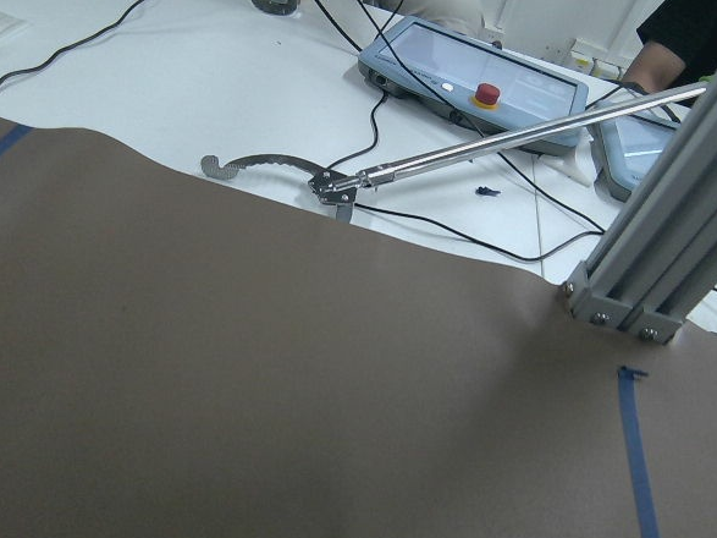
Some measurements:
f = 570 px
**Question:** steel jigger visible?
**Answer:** No

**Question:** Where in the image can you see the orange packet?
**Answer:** Not found

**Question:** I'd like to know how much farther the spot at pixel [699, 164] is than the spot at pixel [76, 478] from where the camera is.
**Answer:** 4.9 cm

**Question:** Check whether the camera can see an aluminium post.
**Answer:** Yes

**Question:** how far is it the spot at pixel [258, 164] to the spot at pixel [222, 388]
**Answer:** 33.2 cm

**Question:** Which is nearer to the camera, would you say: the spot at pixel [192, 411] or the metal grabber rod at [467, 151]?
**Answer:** The spot at pixel [192, 411]

